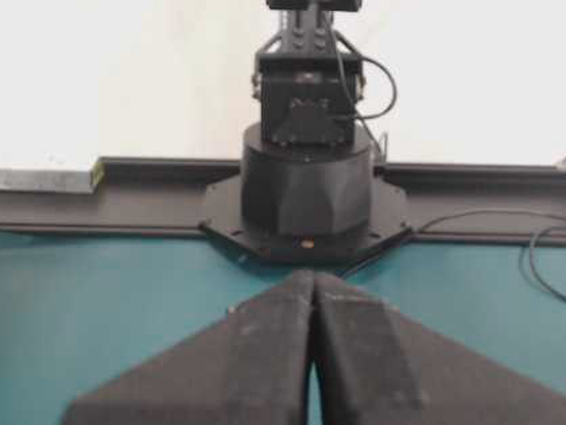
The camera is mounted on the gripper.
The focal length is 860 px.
Point (485, 4) or point (326, 153): which one is nearer the camera?
=> point (326, 153)
Point (146, 12) or point (338, 358): which one is nearer the camera?
=> point (338, 358)
Point (333, 258) or point (121, 192): which one is nearer the camera?
=> point (333, 258)
the camera and point (92, 45) more than 170 cm apart?
=> no
Please estimate how far point (92, 45) lies from point (146, 12). Answer in centimeters. Round it.
=> about 8 cm
